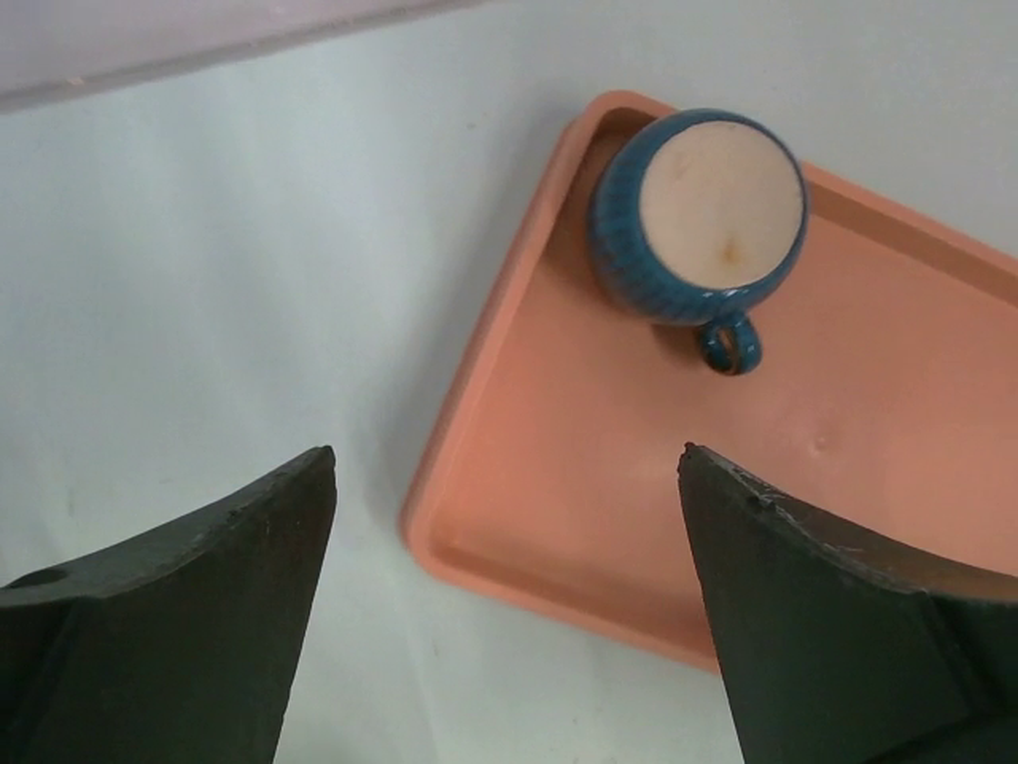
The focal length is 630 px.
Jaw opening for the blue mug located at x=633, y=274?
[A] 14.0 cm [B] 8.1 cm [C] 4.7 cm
[B]
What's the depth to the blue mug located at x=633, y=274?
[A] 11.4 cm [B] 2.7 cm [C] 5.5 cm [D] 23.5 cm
[D]
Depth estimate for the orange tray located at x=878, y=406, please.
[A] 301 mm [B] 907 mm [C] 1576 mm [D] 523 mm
[A]
